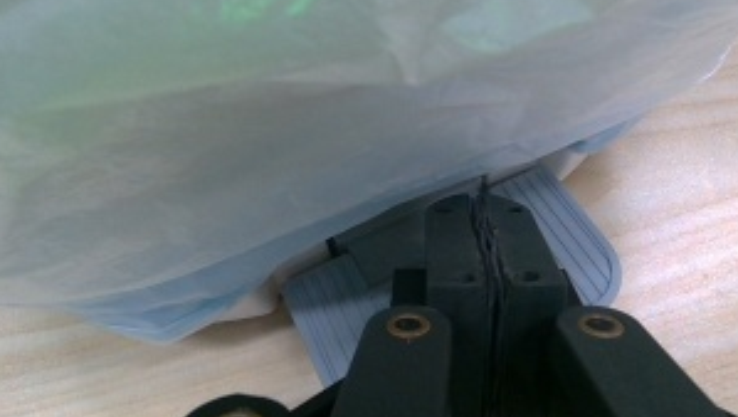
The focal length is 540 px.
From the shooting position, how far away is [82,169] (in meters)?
0.057

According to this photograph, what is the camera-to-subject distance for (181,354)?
120mm

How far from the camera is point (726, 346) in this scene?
4.13 inches

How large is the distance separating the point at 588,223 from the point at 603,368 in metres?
0.055

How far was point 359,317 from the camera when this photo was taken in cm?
9.7

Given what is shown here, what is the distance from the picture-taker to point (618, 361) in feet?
0.198

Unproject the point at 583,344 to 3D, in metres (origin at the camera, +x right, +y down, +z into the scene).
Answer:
(0.027, 0.017, 0.063)

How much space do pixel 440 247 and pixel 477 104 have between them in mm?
24

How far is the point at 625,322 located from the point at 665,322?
5.3 cm

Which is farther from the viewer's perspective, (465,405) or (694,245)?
(694,245)

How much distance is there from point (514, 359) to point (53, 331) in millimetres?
105

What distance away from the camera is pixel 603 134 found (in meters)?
0.115

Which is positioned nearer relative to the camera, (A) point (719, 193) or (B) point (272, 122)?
(B) point (272, 122)

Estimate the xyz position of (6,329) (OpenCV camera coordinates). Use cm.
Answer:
(-8.1, 2.7, 12.9)

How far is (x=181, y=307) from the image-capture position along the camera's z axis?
100 mm

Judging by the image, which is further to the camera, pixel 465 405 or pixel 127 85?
pixel 465 405

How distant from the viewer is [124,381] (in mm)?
117
